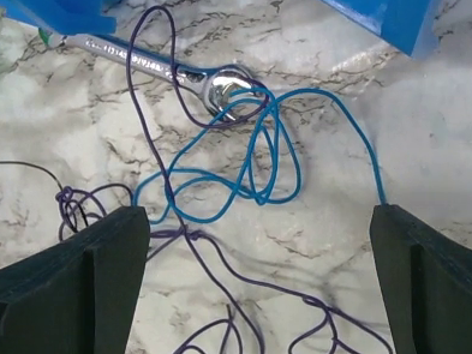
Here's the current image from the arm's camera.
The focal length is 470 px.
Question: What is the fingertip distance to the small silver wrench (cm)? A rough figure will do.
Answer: 10 centimeters

